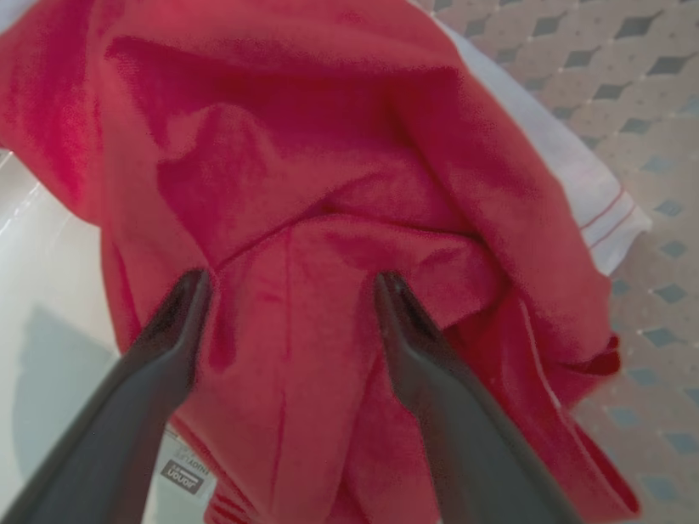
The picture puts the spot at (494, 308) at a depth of 11.9 cm.
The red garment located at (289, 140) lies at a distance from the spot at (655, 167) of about 10.4 cm.
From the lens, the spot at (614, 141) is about 13.2 cm away.
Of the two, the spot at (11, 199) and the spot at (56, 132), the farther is the spot at (11, 199).
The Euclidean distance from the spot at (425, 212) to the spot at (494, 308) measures 3.3 cm.
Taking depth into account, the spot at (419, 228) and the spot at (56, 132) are 9.3 cm apart.
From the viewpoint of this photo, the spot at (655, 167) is 12.9 cm away.
